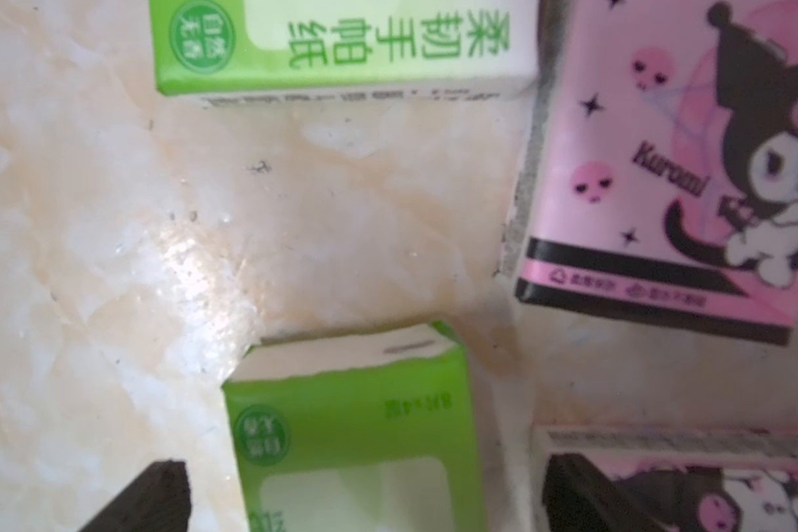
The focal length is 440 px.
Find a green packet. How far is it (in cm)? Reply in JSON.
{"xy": [360, 510], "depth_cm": 9.1}
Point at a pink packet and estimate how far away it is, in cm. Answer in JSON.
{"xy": [747, 523], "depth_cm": 9.3}
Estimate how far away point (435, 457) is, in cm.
8.9
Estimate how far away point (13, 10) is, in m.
0.11
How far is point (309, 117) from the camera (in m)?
0.11
